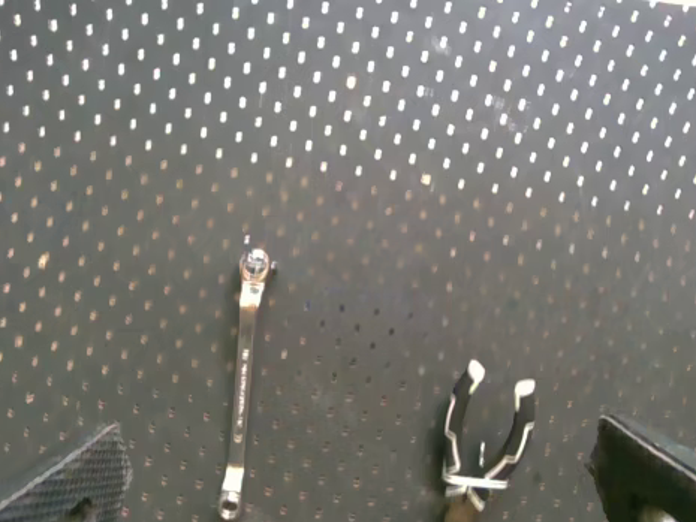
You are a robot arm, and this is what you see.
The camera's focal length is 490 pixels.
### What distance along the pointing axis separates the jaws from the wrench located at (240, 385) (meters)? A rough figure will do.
0.20 meters

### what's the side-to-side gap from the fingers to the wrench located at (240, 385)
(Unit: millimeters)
Left: 91 millimeters

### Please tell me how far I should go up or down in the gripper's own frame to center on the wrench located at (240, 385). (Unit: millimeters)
Down: 155 millimeters

